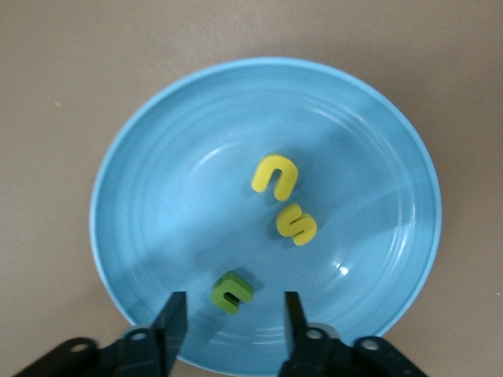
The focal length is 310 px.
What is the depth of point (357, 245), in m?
0.194
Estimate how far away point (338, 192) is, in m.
0.184
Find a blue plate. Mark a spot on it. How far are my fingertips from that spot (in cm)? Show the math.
Where the fingertips would meet: at (234, 307), depth ≈ 16.4 cm
Blue plate: at (178, 216), depth ≈ 18.6 cm
Forward = object depth - fingertip depth = 18.6 - 16.4 = 2.2 cm
Right of the fingertips ≈ -3.6 cm
Down from the fingertips ≈ -4.7 cm
Distance = √(forward² + right² + down²) = √(2.2² + (-3.6)² + (-4.7)²) = 6.3 cm
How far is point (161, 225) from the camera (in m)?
0.187
